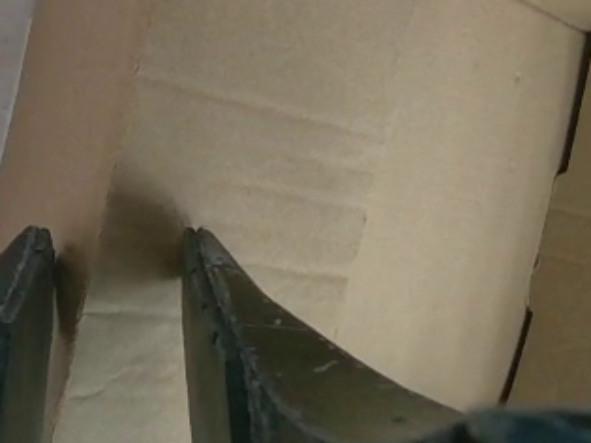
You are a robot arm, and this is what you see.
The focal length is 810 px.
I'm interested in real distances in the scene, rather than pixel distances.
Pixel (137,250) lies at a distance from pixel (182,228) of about 10 millimeters.
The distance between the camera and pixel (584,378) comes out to 360 millimeters.
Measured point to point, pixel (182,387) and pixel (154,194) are 40 millimeters apart.
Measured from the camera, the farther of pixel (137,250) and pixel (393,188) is pixel (393,188).
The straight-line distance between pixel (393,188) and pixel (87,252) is 166 millimeters.
